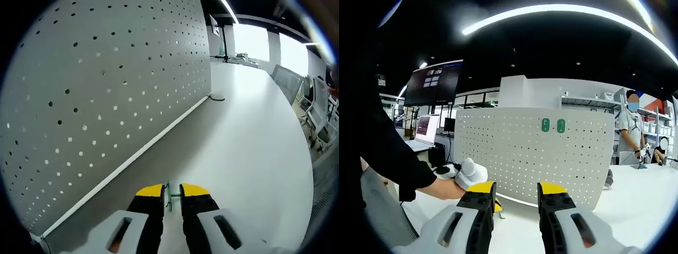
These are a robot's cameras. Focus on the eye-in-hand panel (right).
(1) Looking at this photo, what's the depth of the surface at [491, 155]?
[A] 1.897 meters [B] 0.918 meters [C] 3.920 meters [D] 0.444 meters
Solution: D
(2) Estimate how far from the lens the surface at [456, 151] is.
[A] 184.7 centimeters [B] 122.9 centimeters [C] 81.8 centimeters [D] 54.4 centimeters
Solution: D
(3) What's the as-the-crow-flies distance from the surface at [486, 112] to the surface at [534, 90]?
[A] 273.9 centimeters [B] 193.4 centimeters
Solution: A
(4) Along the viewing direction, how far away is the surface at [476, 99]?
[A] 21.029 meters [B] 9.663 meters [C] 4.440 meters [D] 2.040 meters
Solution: C
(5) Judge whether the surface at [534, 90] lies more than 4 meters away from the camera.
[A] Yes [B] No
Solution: B
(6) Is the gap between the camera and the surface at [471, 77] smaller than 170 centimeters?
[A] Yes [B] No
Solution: B
